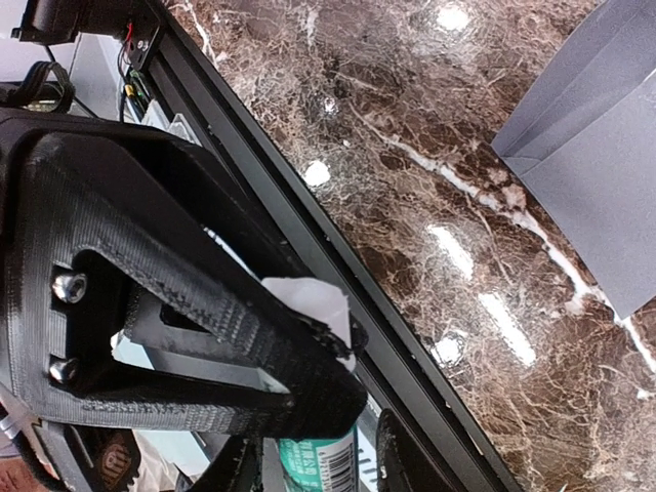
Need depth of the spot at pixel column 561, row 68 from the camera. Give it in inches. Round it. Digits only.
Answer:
4
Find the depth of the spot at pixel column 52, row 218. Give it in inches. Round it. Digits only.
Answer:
2
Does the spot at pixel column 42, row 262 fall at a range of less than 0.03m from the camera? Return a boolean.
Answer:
False
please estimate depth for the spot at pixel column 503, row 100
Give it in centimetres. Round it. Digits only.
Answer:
15
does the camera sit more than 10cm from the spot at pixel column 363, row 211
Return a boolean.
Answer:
True
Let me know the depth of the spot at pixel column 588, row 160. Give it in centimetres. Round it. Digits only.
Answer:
13
